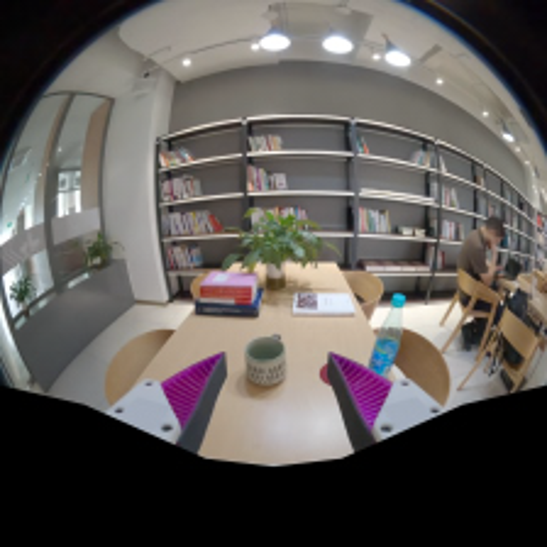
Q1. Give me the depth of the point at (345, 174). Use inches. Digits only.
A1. 82.4

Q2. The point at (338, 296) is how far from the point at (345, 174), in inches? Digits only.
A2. 70.3

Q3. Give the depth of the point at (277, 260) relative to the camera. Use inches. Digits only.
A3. 33.4

